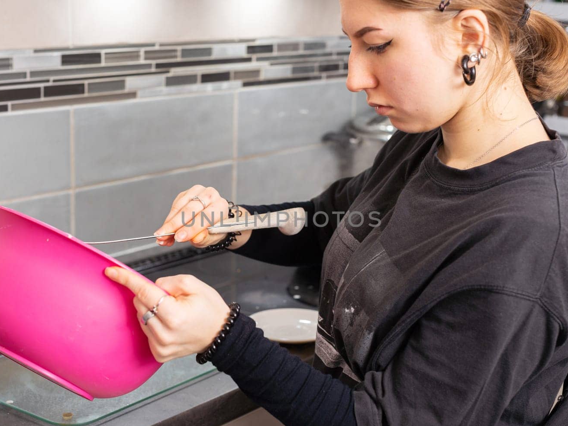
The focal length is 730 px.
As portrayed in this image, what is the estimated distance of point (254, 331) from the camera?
0.78m

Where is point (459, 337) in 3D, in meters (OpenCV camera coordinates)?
(0.17, 0.12, 0.70)

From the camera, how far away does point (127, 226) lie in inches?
58.5

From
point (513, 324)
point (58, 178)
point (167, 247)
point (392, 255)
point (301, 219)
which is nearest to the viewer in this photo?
point (513, 324)

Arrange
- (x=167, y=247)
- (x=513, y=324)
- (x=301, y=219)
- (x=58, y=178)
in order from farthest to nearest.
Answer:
1. (x=167, y=247)
2. (x=58, y=178)
3. (x=301, y=219)
4. (x=513, y=324)

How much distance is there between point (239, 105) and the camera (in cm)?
164

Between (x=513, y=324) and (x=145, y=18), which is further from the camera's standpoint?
(x=145, y=18)

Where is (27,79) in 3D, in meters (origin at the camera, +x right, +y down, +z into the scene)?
(-0.44, -0.23, 1.25)

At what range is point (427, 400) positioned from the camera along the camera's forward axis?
2.36 feet

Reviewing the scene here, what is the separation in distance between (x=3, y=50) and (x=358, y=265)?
719 mm

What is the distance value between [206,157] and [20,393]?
2.35 feet

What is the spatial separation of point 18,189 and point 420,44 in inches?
32.5

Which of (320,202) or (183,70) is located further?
(183,70)

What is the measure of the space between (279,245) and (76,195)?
0.46 meters

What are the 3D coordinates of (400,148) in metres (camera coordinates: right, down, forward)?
(0.16, -0.09, 1.02)

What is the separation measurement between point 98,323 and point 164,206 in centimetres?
83

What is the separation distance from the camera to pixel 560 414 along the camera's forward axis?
0.84 m

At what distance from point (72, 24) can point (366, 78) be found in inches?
27.9

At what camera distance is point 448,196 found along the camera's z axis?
815mm

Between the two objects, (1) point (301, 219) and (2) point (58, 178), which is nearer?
(1) point (301, 219)

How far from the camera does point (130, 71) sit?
55.3 inches

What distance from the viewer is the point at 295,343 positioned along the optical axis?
1204 mm

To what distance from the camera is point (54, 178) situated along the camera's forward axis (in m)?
1.33
